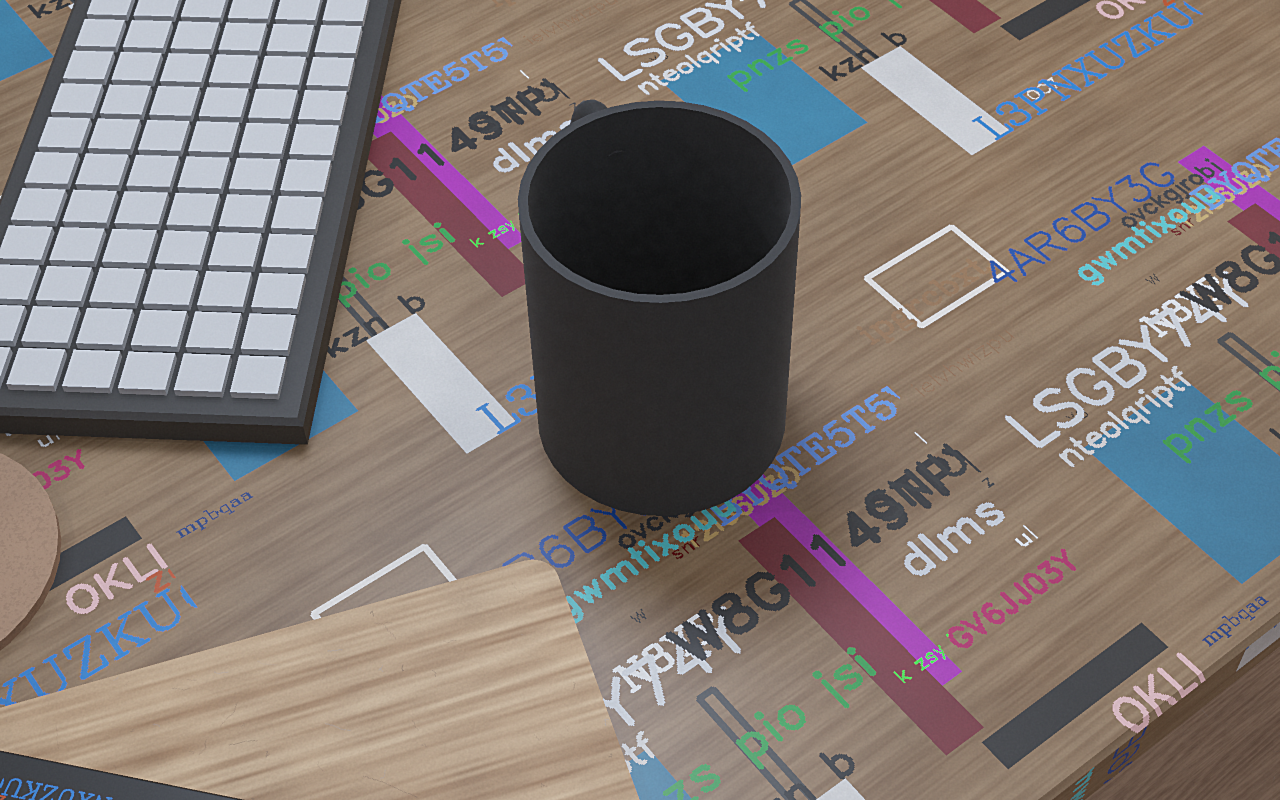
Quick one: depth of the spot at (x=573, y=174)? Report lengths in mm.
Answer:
595 millimetres
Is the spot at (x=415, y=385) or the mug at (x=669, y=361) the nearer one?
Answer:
the mug at (x=669, y=361)
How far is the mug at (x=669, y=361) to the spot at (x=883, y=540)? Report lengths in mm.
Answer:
105 millimetres
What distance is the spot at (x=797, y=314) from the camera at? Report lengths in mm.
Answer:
672 millimetres
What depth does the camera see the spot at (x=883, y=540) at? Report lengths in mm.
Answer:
611 millimetres
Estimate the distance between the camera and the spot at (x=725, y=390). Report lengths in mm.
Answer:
575 millimetres
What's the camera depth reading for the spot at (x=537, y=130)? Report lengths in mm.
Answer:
734 millimetres
